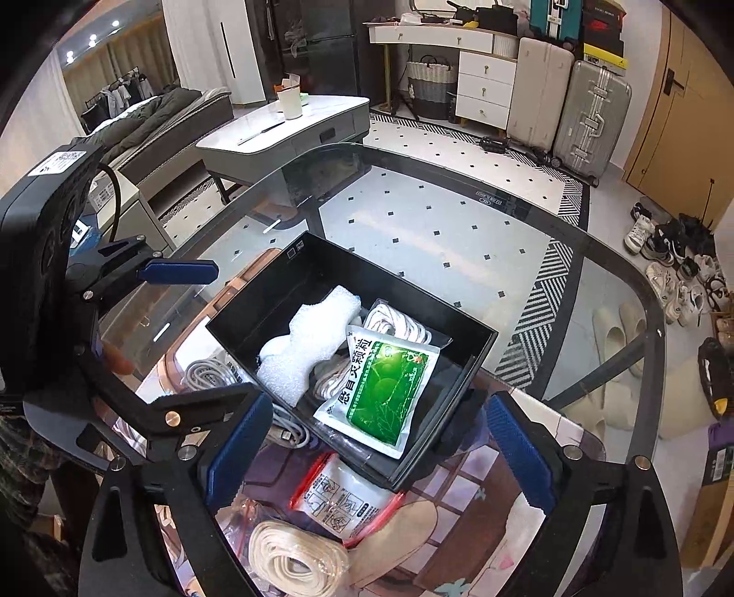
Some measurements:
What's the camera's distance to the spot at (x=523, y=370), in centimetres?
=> About 64.3 centimetres
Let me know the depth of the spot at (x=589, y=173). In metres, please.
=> About 1.109 metres
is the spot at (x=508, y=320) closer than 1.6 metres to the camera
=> Yep
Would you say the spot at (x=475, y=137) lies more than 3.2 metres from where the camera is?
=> Nope
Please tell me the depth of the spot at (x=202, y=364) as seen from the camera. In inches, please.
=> About 8.6 inches
